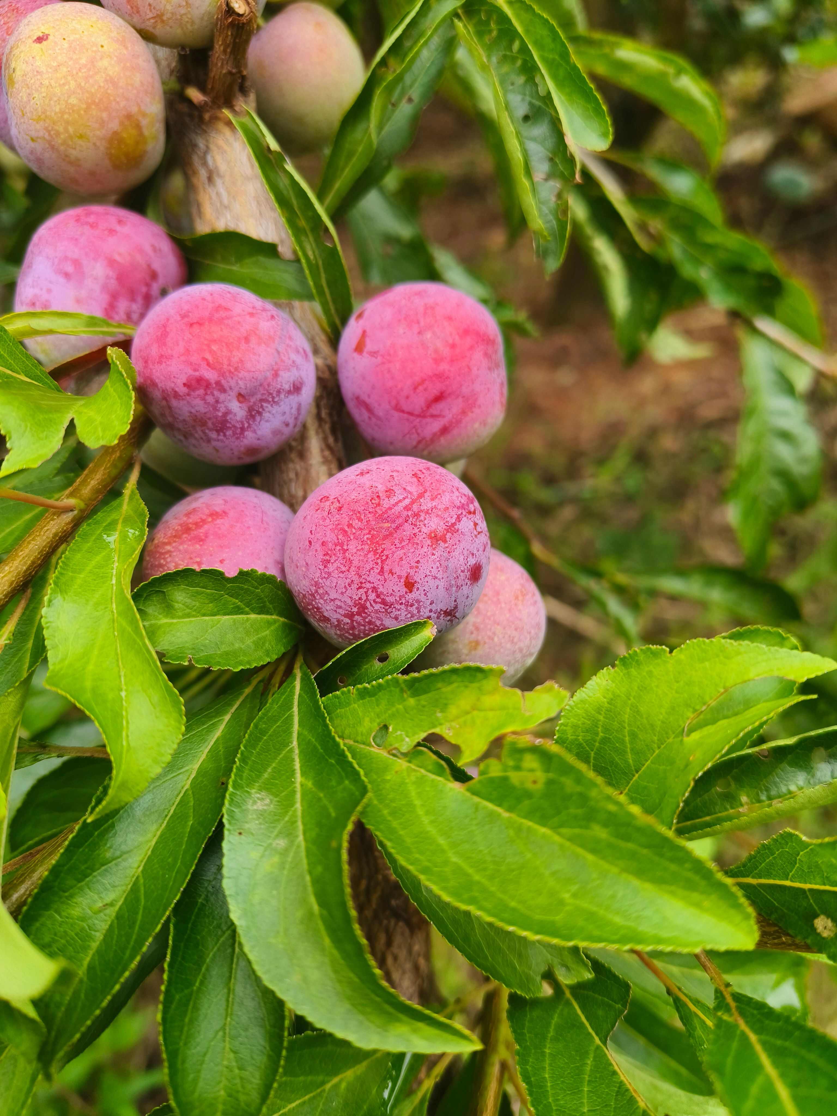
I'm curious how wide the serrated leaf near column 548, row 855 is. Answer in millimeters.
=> 35 millimeters
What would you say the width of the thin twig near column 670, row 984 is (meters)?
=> 0.003 meters
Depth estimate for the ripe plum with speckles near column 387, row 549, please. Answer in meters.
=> 0.245 meters
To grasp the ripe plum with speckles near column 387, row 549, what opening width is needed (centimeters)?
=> 4.1 centimeters
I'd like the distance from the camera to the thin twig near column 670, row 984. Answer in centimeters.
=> 24.6 centimeters
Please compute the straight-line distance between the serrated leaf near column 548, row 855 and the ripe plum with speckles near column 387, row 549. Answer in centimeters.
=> 8.3 centimeters
